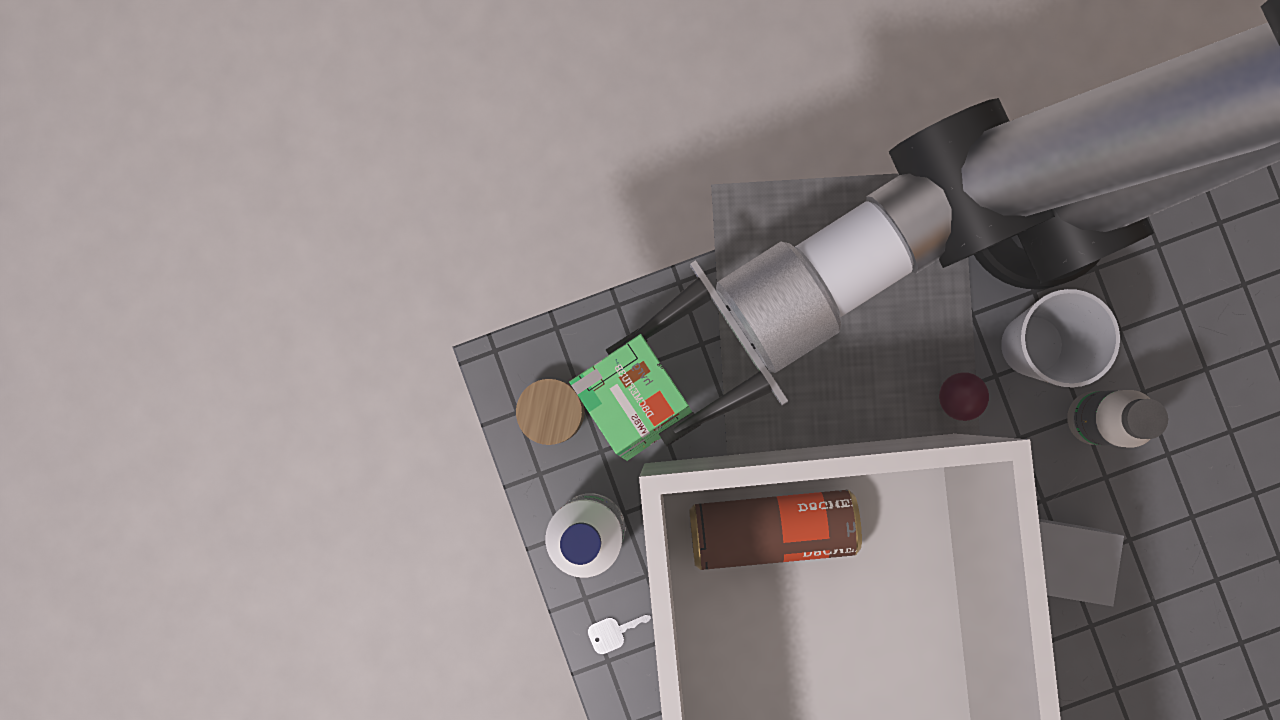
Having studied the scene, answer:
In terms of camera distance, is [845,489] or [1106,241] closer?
[1106,241]

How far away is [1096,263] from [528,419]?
1.569 feet

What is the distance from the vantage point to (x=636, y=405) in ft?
3.026

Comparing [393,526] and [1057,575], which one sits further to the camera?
[393,526]

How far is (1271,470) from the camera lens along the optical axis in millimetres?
1062

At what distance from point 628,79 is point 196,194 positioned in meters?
0.593

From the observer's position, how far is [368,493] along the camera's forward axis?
167.7cm

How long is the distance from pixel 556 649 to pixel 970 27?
98.0 centimetres

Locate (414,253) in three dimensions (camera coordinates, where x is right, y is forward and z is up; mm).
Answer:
(-298, 1688, 141)

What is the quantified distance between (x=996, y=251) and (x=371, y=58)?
976 mm

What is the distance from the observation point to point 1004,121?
934 mm

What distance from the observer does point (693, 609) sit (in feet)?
3.485

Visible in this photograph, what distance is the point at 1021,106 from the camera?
5.511 feet

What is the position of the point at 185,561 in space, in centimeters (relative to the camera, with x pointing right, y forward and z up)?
(-59.6, 167.8, -26.4)

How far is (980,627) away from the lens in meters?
0.986

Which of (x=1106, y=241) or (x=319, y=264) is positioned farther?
(x=319, y=264)

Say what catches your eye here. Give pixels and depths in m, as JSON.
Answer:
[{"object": "cup", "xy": [1063, 339], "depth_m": 1.061}, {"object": "bottle", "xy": [585, 535], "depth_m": 0.942}]

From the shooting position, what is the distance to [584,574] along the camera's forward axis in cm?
97.6
